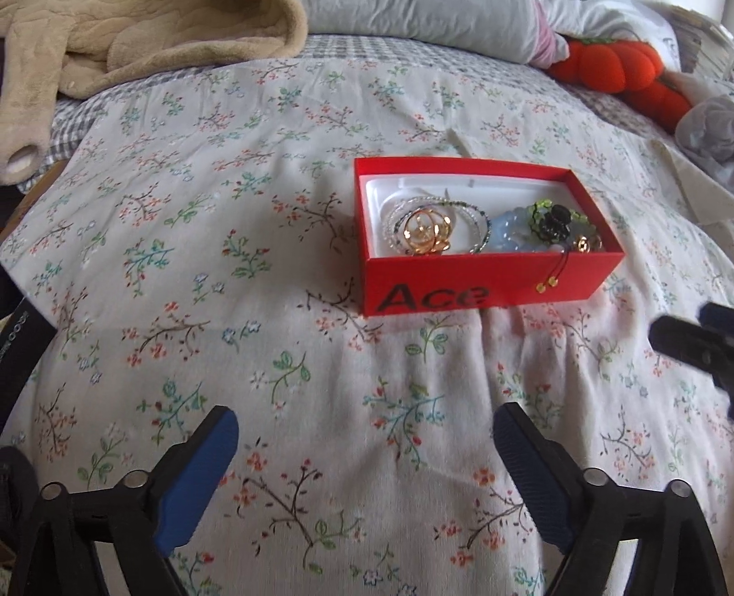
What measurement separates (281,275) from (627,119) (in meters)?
0.755

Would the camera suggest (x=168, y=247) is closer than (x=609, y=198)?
Yes

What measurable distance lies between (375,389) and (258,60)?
0.451 m

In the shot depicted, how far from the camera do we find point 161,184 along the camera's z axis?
0.869 ft

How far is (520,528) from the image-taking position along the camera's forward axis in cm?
13.8

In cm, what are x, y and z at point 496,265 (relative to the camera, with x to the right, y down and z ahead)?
(7.3, -2.4, 17.9)

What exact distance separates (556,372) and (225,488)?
20.8cm

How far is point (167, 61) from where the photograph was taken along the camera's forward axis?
0.383 m

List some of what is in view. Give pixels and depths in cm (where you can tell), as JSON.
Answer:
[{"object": "pale blue bracelet", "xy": [513, 234]}, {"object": "red open box", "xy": [486, 279], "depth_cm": 19.1}]

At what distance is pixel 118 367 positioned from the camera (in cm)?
16.9

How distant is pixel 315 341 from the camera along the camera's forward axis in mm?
195

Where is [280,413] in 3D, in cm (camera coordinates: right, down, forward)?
(-4.7, 5.7, 17.2)

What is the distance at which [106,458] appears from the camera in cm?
13.7

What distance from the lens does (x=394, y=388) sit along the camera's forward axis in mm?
187

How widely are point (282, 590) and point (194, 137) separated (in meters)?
0.455

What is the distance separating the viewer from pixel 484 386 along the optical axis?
0.625ft

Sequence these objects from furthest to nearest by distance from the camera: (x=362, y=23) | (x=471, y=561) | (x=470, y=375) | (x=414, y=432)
(x=362, y=23)
(x=470, y=375)
(x=414, y=432)
(x=471, y=561)

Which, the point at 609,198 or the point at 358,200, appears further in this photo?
the point at 609,198
